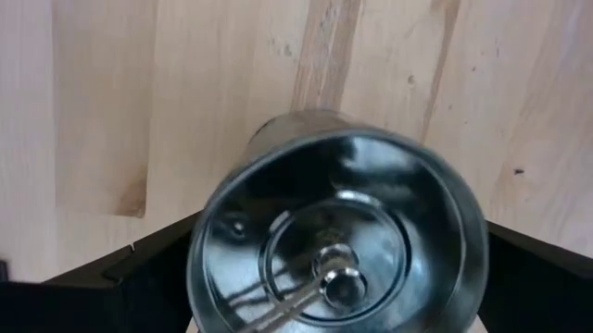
(1) Is the spot at (427, 244) located more distant from the camera compared to the spot at (10, 60)?
1: No
2: Yes
Solution: 1
(2) Is the spot at (496, 192) located more distant from the camera compared to the spot at (306, 185)?
1: Yes
2: No
Solution: 1
(3) Is the spot at (187, 126) located more distant from the camera compared to the spot at (313, 259)?
1: No
2: Yes
Solution: 2
(4) If I'm looking through this camera, how far away is the spot at (133, 264)?
1: 6.5 cm
2: 17.2 cm
3: 10.5 cm
Solution: 1
(5) What's the spatial distance between the spot at (306, 185) and the spot at (496, 192)?
1: 14.6 cm
2: 8.5 cm
Solution: 1
